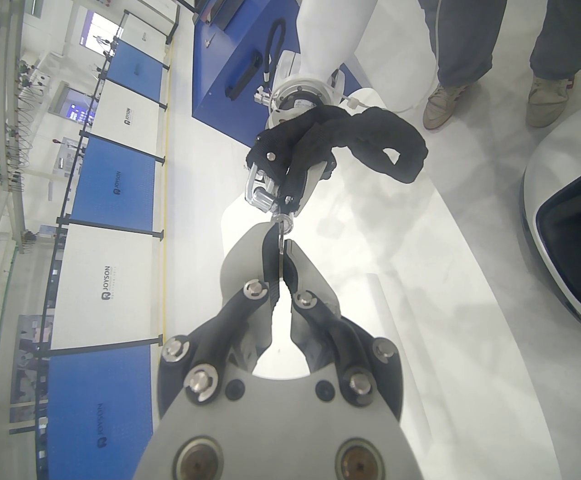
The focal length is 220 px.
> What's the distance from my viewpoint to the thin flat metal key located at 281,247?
Looks like 127 mm.
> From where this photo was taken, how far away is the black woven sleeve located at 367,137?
It's 198 mm away.
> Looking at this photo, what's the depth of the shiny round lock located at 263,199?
I'd say 179 mm.
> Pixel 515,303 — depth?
690 mm.
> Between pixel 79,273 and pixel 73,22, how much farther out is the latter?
My estimate is 1260 mm.
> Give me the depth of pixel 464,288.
Maybe 299 mm.
